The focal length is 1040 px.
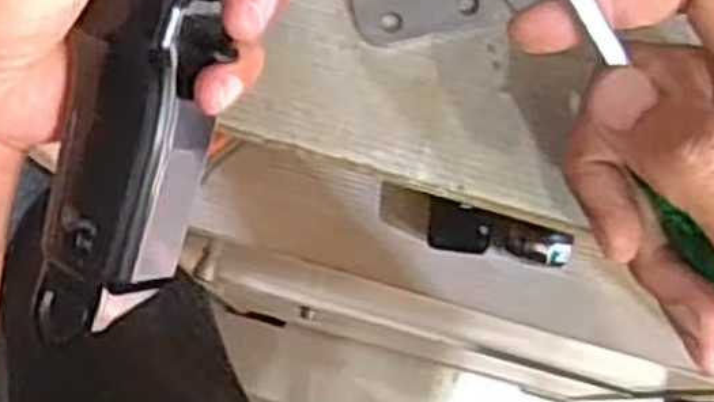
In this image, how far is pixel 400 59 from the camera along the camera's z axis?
314 mm

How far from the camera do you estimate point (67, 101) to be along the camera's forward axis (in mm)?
284

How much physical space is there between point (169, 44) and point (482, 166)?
0.327ft

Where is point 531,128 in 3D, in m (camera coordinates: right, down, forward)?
(0.052, -0.022, 0.310)

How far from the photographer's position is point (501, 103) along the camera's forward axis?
1.023 feet

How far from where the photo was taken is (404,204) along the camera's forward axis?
1.884ft

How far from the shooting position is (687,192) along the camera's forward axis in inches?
9.24

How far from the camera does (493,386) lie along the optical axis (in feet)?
3.70

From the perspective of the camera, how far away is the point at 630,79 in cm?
24.9

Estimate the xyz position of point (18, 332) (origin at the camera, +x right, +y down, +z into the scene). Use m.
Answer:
(-0.218, 0.085, 0.672)

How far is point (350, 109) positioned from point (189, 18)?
65mm

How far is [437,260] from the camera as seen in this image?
0.57m

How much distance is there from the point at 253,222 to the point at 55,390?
0.17 meters

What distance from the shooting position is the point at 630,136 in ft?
0.80

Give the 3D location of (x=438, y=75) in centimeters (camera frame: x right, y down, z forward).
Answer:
(2.5, -3.8, 31.3)

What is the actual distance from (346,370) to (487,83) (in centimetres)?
86.7
